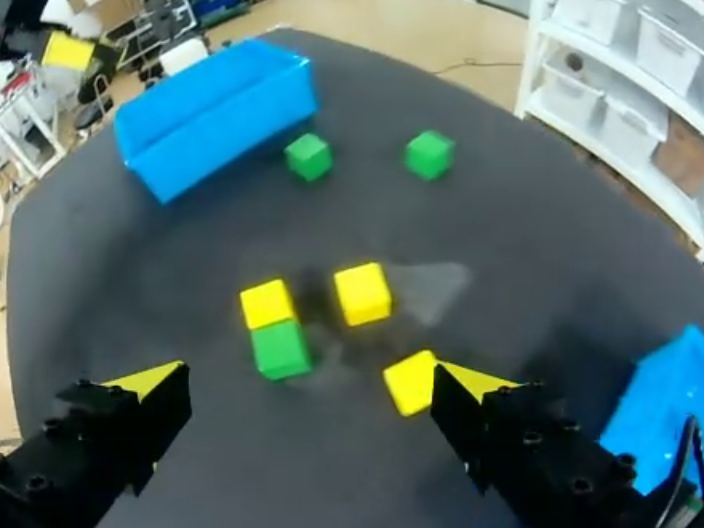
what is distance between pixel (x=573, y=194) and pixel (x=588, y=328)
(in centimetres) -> About 13.9 centimetres.
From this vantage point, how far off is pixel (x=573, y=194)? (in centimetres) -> Somewhere near 28.0 centimetres.
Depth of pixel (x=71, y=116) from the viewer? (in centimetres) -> Somewhere near 246.5 centimetres.
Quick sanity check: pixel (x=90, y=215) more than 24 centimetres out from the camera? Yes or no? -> yes
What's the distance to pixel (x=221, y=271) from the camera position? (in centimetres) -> Estimated at 28.0 centimetres.
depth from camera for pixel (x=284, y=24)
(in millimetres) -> Pixel (x=284, y=24) sits about 2409 millimetres away.
